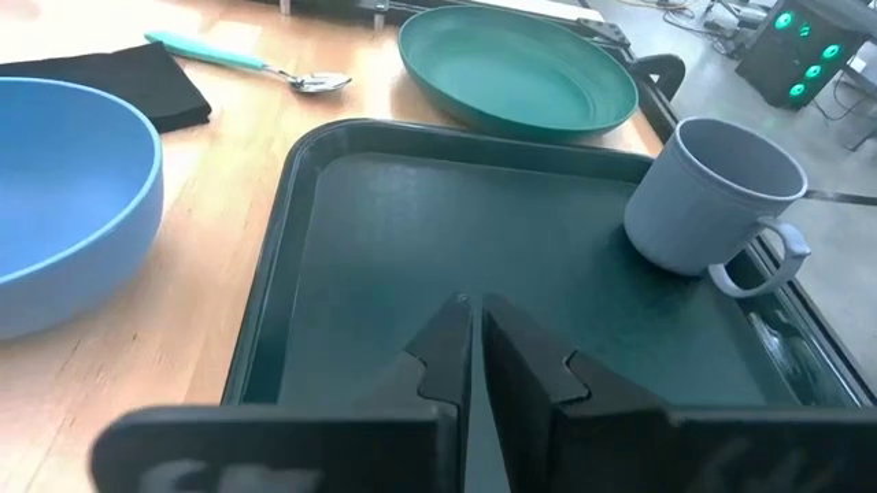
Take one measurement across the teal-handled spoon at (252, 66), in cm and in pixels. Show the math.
Physical size ≈ 16.5 cm
Endpoints: (164, 45), (340, 87)
Apparent size = √((340 − 164)² + (87 − 45)²) = 181 px
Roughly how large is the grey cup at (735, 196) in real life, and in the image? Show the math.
Physical size ≈ 10.6 cm
Endpoints: (693, 274), (766, 140)
Apparent size = √((766 − 693)² + (274 − 140)²) = 153 px
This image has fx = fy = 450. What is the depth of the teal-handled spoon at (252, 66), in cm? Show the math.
Distance from the camera = focal length × physical size / apparent size = 450 × 16.5 / 181 = 41.0 cm
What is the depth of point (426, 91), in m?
0.408
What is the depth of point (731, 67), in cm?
305.5
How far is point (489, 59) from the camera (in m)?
0.523
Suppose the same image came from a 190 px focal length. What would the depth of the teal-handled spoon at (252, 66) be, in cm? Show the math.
Distance from the camera = focal length × physical size / apparent size = 190 × 16.5 / 181 = 17.3 cm
